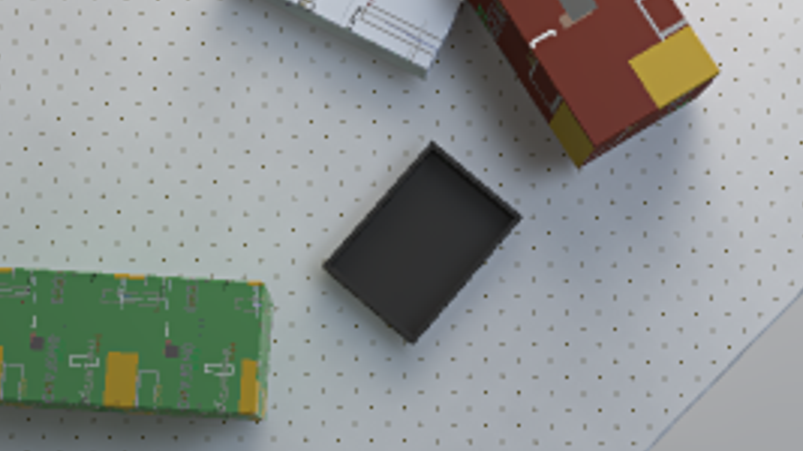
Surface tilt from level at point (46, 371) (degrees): 0
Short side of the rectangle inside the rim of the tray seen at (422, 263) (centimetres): 5.6
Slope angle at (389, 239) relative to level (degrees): 0
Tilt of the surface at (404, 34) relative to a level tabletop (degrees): 1
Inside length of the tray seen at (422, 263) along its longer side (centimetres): 8.1
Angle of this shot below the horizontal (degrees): 80
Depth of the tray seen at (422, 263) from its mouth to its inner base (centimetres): 1.0
